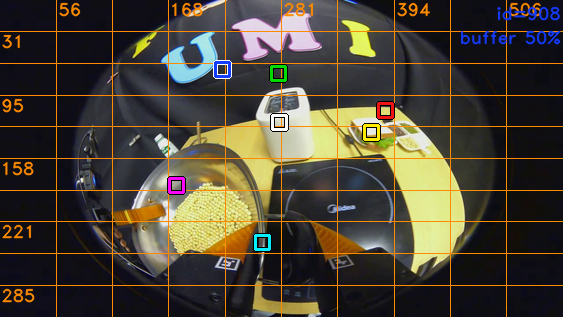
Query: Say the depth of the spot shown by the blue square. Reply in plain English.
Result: Estimated at 53.3 cm.
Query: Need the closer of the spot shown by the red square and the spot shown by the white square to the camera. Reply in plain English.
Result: Should be the spot shown by the white square.
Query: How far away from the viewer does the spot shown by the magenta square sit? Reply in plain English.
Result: Approximately 21.3 cm.
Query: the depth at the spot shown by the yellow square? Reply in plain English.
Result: Depth: 35.7 cm.
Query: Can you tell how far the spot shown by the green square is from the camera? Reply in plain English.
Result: Approximately 58.4 cm.
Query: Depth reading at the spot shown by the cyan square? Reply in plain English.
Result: The camera is 9.3 cm from the spot shown by the cyan square.
